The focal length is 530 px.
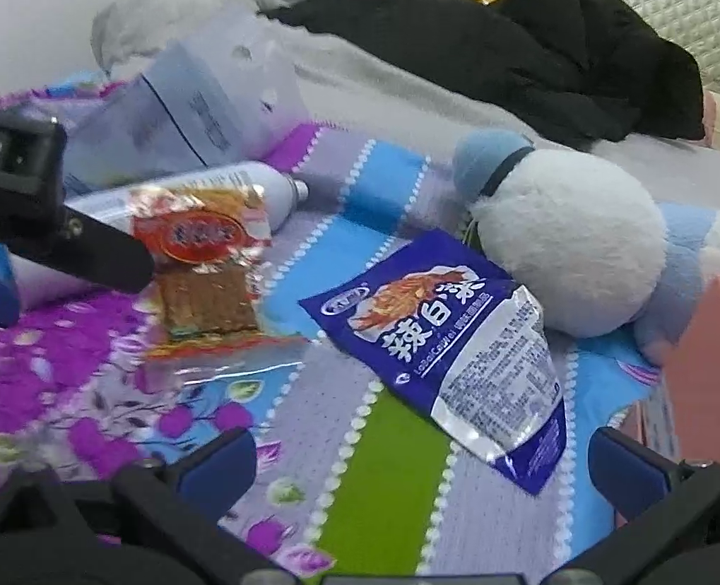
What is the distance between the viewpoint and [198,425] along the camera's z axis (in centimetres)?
24.8

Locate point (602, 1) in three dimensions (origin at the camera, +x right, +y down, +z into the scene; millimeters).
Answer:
(370, -472, 678)

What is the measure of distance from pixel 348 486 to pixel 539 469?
96 millimetres

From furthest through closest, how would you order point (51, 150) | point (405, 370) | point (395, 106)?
point (395, 106), point (405, 370), point (51, 150)

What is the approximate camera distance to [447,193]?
417mm

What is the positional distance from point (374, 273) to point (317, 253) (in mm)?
50

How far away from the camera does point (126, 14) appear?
2.499ft

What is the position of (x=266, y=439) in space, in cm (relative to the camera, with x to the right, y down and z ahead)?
(-4.7, 7.2, 24.8)

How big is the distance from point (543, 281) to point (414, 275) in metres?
0.083

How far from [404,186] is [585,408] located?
226 mm

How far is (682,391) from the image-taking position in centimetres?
20.0

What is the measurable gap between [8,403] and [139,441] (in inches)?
2.75

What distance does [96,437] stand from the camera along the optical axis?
0.225 meters

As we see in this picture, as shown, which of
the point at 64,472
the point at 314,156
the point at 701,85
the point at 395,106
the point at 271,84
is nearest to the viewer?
the point at 64,472

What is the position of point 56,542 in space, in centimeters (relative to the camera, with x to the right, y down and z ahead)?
(-4.4, 3.4, 5.9)

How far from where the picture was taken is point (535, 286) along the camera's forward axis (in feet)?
1.058

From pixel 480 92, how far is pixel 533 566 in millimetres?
527

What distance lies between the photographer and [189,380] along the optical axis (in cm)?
26.8

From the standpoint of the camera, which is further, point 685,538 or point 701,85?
point 701,85

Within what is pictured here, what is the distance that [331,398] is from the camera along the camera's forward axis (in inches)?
10.74

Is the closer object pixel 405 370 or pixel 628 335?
pixel 405 370

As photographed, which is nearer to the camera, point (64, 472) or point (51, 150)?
point (51, 150)

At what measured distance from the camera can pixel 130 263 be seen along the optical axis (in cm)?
16.0
